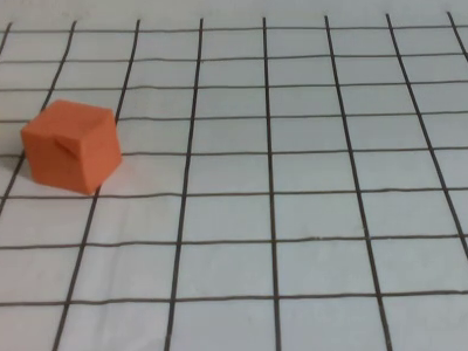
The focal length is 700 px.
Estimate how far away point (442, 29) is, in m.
0.45
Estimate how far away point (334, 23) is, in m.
0.45
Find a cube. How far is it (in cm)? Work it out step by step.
Location: (71, 149)
Endpoints: (23, 136), (121, 156)
Apparent size = sqrt((121 - 23)^2 + (156 - 136)^2) = 100 px
Actual size: about 4.6 cm
Depth = focal length * actual size / apparent size = 700 * 4.6 / 100 = 32.2 cm
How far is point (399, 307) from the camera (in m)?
0.28
